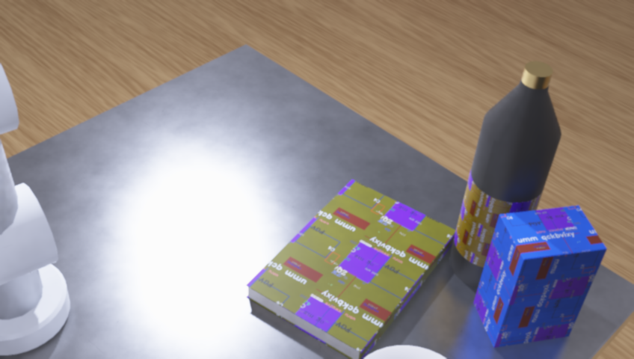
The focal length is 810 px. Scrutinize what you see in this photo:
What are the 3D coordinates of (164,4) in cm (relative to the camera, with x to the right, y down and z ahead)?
(-52.1, -59.5, 274.3)

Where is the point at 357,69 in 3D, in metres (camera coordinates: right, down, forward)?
(0.127, -0.343, 2.519)

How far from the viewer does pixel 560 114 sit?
240.5 cm

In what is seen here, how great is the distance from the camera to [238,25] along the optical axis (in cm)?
267.5

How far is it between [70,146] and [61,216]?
14.9cm

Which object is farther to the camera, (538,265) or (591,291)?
(591,291)

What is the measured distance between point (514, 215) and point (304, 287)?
0.268m

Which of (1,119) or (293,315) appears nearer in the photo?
(1,119)

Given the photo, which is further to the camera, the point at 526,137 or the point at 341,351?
the point at 341,351

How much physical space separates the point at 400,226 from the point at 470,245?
0.372 feet

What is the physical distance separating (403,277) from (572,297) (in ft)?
0.670

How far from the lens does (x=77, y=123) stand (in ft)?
7.362

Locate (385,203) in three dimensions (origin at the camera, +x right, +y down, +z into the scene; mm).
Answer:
(94, 33, 1112)

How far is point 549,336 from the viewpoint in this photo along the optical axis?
978 mm

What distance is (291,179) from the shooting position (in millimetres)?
1171

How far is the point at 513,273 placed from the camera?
2.928 ft

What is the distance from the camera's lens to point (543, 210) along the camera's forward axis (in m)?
0.921

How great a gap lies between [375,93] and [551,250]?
62.88 inches

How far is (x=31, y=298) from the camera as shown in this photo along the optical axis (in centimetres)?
91.9

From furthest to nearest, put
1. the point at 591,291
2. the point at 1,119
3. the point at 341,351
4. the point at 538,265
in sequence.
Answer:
the point at 591,291
the point at 341,351
the point at 538,265
the point at 1,119

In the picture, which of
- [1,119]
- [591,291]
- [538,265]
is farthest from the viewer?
[591,291]

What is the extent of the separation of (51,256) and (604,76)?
2.117 meters

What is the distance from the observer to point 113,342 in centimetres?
94.3
